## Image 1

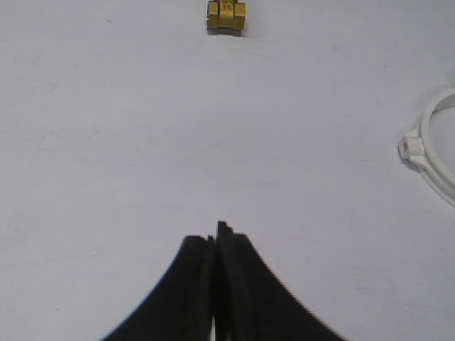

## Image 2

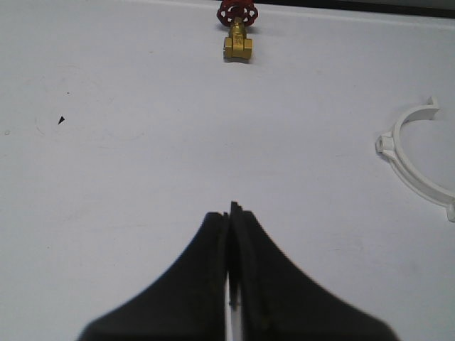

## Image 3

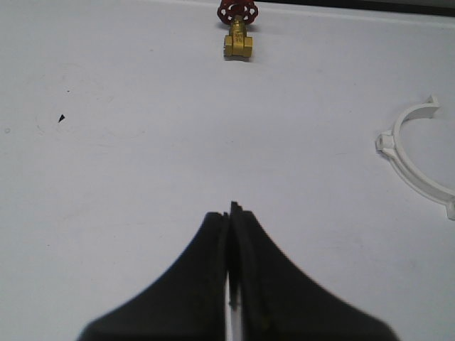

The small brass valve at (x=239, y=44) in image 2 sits 42.9 centimeters from the camera.
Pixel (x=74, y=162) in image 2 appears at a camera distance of 34.4 centimeters.
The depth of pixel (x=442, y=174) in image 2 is 37.8 centimeters.
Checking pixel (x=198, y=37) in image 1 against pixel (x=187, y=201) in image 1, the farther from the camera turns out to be pixel (x=198, y=37) in image 1.
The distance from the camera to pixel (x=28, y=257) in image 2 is 29.3 centimeters.
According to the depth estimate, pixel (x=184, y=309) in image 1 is 8.5 centimeters from the camera.
